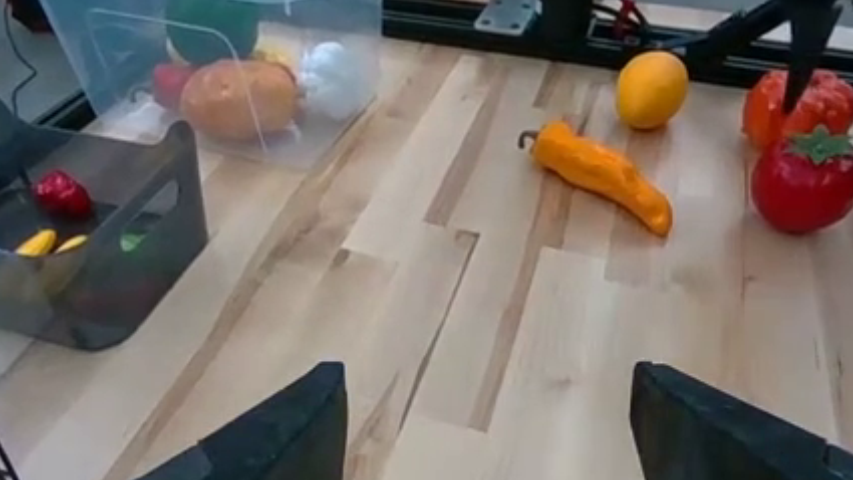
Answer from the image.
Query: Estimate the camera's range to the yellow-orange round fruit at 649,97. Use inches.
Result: About 20.7 in
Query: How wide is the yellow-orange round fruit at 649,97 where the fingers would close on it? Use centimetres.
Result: About 5.7 cm
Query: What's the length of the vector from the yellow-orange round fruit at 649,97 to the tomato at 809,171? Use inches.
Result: About 5.8 in
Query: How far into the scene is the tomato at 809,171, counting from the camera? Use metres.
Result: About 0.421 m
